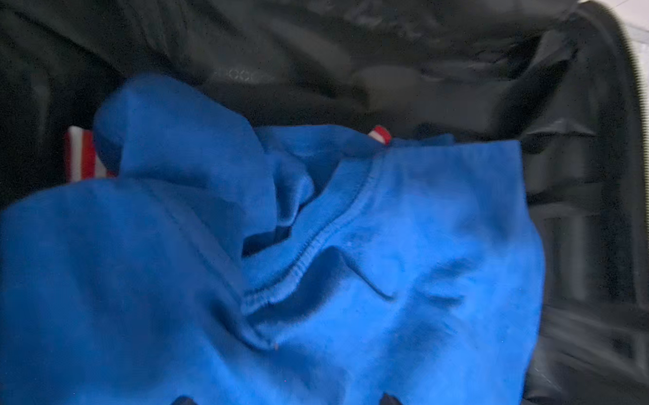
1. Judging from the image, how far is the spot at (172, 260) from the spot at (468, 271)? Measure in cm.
approximately 16.9 cm
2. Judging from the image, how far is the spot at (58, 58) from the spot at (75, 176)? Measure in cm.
approximately 3.9 cm
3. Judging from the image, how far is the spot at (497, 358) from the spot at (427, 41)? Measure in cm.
approximately 18.7 cm
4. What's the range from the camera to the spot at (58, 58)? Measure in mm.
approximately 108 mm
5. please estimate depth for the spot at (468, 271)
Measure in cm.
approximately 20.5 cm
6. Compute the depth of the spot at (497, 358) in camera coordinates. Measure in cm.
approximately 20.4 cm
